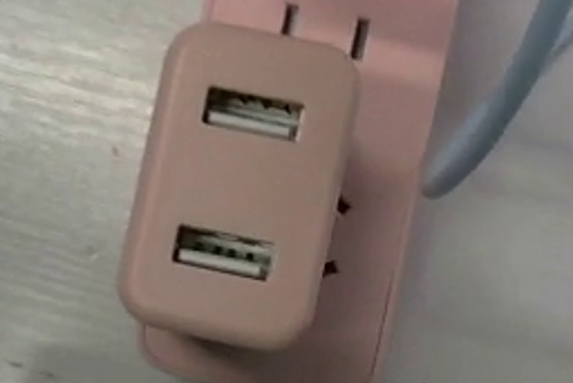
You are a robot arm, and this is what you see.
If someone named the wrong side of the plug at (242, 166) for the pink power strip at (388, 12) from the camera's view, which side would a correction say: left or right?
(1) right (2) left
(1)
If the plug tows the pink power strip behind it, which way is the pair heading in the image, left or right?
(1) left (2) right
(1)
